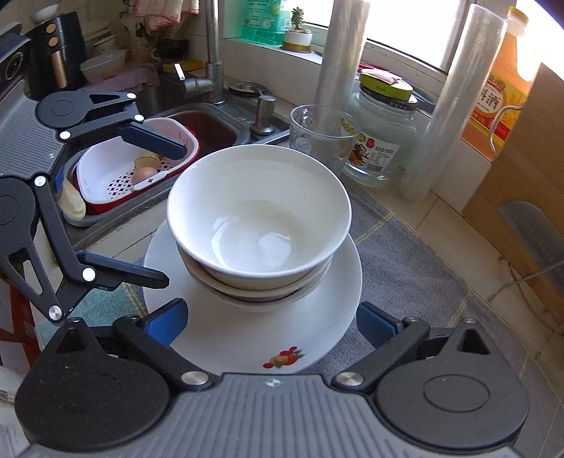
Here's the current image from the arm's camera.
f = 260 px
Which is the far one, the surface at (120, 227) or the surface at (233, 103)? the surface at (233, 103)
Is the surface at (248, 127) set back farther from the camera than the surface at (474, 187)? Reply YES or NO. YES
Of the surface at (422, 176) and the surface at (287, 44), which sits deeper in the scene? the surface at (287, 44)
Checking: how far is the surface at (343, 74) from my camera right now? Roughly is fine. Write numbers in words. thirty-one centimetres
How far would I have to move to get from the surface at (474, 187) to the surface at (343, 74) in a straight line? Roughly is fine. Write numbers in words. twenty-six centimetres
Tell me the distance between the surface at (422, 176) and the surface at (287, 44). Roughly is fine. Write numbers in words. thirty-nine centimetres
